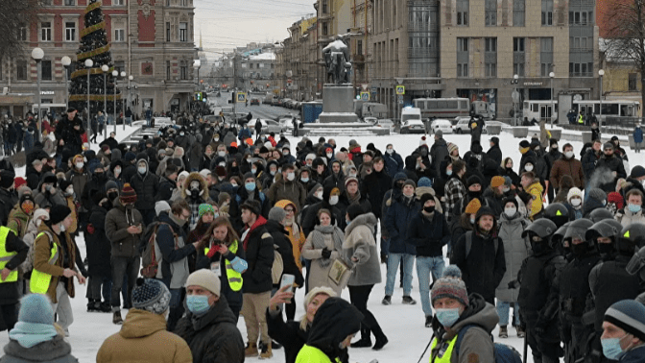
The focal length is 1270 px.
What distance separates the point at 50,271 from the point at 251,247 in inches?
75.3

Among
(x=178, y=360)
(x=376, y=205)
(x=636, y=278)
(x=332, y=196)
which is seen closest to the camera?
(x=178, y=360)

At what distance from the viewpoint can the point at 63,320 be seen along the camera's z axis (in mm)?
12094

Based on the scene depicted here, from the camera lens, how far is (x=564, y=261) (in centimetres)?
974

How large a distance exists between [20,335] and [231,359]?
119 cm

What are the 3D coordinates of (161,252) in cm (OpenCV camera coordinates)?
(-163, 72, 1297)

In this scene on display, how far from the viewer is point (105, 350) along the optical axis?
6.41 m

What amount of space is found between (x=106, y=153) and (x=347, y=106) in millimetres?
40321

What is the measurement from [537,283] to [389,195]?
6599 mm

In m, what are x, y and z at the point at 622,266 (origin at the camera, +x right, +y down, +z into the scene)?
(1.99, 0.57, 8.39)

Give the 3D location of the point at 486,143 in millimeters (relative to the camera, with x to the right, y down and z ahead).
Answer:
(7111, -1648, 54991)

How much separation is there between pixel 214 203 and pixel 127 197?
99.6 inches

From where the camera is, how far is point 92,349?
12943 mm

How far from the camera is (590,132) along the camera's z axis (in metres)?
50.5

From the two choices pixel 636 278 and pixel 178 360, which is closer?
pixel 178 360

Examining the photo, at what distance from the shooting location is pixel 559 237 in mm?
10174

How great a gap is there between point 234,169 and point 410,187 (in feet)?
16.1

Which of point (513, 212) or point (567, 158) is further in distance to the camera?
point (567, 158)

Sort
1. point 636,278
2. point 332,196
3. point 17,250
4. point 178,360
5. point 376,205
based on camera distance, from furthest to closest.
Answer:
point 376,205
point 332,196
point 17,250
point 636,278
point 178,360

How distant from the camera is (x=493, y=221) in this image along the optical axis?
40.0 ft

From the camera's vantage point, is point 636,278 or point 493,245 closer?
point 636,278

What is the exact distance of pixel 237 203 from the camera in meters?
17.1

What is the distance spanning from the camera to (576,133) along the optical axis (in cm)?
5826
